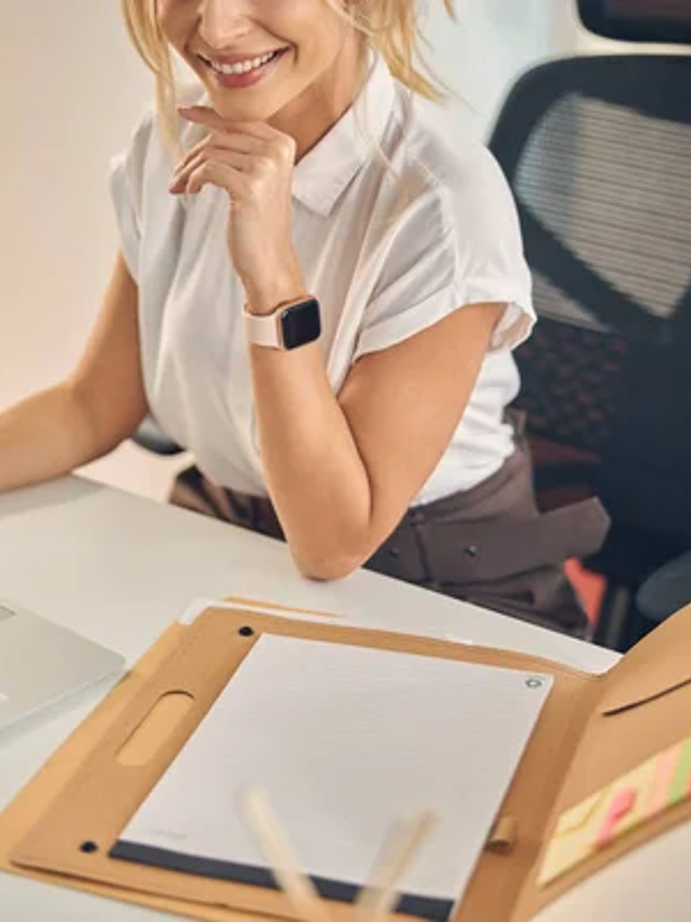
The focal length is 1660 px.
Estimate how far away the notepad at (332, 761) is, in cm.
104.7
